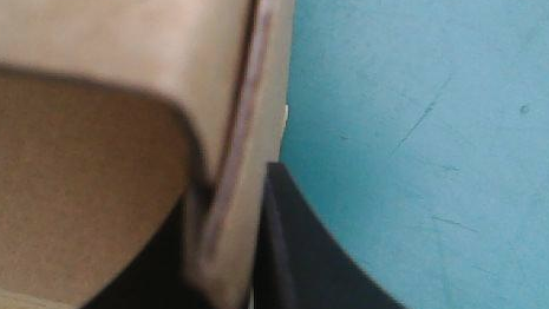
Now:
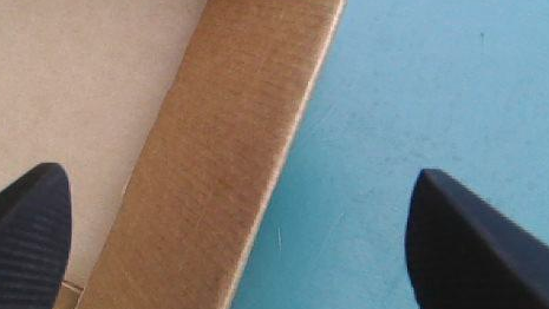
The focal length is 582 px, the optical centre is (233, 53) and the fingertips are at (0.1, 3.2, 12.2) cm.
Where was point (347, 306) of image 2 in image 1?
[468, 65]
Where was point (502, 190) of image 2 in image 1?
out of view
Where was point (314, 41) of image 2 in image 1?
out of view
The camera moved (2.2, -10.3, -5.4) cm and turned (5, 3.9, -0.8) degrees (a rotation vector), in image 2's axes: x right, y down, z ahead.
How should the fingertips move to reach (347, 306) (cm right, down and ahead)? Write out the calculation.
Match in image 1: (468, 65)
Lens distortion: small
With the camera's turn undone = (468, 65) rotated by (-5, -3.9, 0.8) degrees = (424, 118)
Parallax in y = 118 - 306 = -188 px
Pixels from centre = 118 - 53 = 65 px
Depth = (focal length * move down - pixels from centre * move ahead) / parallax = (582 * (-10.3) - 65 * (-5.4)) / (-188) = (-5994.6 - (-351)) / (-188) = -5643.6 / (-188) = 30.0 cm
Right of the camera ≈ 5.8 cm
Down from the camera ≈ 12.9 cm
Offset = (right, down, depth) - fingertips = (5.8, 12.9, 30.0) - (0.1, 3.2, 12.2) = (5.7, 9.7, 17.8) cm
Between the fingers? no
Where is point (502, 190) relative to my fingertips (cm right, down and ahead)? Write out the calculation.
Match in image 1: out of view, so can't triangulate
Depth ≈ 31.0 cm
Right of the camera ≈ 14.2 cm
Down from the camera ≈ 7.2 cm
Offset = (right, down, depth) - fingertips = (14.2, 7.2, 31.0) - (0.1, 3.2, 12.2) = (14.1, 4.0, 18.8) cm
Between the fingers? no
